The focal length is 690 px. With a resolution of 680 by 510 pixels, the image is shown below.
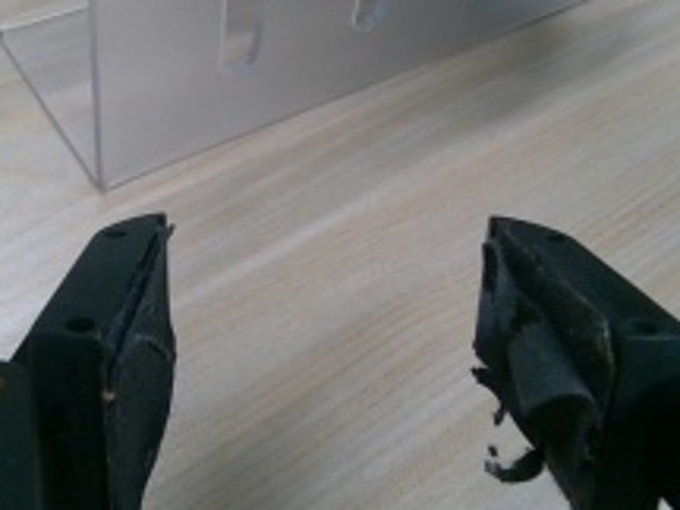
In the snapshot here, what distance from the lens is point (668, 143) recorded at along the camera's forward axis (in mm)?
227

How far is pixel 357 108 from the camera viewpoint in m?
0.200

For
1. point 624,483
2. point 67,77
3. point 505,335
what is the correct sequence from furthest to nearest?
point 67,77, point 505,335, point 624,483

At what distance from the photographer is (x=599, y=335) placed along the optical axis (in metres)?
0.079

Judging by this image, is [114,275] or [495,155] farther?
[495,155]

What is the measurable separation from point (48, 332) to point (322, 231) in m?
0.107

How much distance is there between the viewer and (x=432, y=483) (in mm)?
144

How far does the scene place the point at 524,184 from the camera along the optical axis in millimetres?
200

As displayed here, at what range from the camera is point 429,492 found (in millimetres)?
143

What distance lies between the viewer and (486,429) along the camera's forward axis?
15.4 cm

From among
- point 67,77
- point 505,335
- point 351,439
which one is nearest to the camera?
point 505,335

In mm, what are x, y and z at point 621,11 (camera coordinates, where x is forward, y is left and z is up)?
(265, -105, 92)

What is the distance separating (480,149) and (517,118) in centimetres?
2.1

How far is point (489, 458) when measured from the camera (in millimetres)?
150

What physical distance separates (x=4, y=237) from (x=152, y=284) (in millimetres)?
81

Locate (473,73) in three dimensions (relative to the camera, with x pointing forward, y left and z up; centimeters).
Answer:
(22.3, -4.2, 5.8)

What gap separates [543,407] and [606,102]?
17.1 centimetres

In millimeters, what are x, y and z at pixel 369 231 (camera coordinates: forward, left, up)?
(177, -7, 6)

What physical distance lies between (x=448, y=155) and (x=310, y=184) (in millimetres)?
44

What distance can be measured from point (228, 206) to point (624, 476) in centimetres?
11.4

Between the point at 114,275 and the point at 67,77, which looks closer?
the point at 114,275

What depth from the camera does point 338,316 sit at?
0.160 metres

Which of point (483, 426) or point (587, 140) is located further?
point (587, 140)
